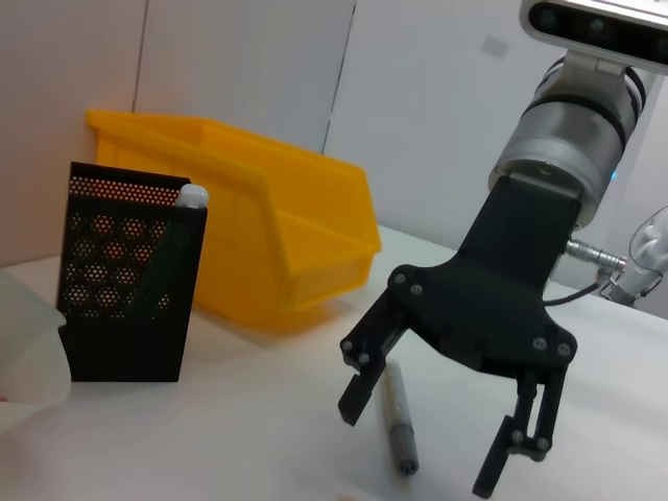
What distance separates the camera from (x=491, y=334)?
0.286 m

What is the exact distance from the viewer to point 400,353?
49.7 cm

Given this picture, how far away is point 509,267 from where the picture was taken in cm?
30.1

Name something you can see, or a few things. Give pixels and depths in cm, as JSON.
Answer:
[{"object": "grey art knife", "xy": [397, 421], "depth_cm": 37.2}, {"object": "bin", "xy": [262, 231], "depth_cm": 44.0}]

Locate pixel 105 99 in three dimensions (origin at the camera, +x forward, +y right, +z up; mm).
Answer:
(525, -181, 126)

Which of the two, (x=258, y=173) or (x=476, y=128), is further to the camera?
(x=476, y=128)

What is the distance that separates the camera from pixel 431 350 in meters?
0.517

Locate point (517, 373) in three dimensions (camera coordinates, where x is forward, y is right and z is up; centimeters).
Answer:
(28.8, 8.6, -5.4)

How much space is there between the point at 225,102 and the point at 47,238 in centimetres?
24.8

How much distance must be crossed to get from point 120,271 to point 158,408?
0.258ft

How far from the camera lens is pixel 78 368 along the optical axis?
0.358m

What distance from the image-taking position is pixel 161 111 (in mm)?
589

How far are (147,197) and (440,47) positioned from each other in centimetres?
56.5

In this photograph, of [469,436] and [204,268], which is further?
[204,268]

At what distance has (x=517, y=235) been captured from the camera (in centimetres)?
30.8

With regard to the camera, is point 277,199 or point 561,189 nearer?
point 561,189

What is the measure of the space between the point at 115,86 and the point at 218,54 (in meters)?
0.142

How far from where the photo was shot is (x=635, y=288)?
1.978 m
